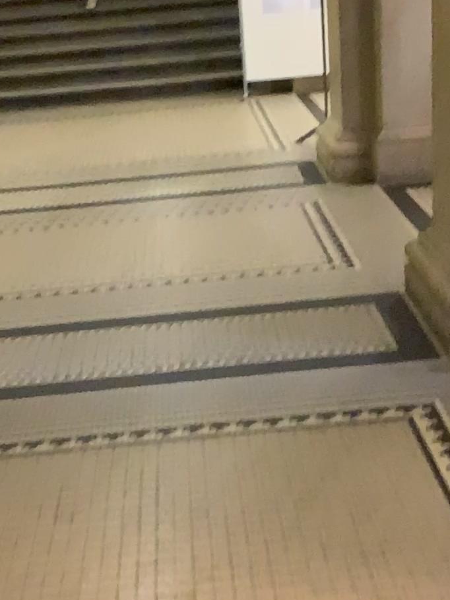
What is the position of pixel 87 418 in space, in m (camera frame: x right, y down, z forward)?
(-0.42, 0.36, 3.25)

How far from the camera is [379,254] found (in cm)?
466

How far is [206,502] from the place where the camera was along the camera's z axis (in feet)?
8.99

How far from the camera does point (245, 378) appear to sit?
3446 millimetres

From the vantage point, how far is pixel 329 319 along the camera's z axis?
3950 mm

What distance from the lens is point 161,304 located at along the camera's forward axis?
4.20m

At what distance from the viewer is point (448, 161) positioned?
3.78 metres

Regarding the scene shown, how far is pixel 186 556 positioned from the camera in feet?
8.21

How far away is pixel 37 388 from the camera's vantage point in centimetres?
349

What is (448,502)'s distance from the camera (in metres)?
2.63
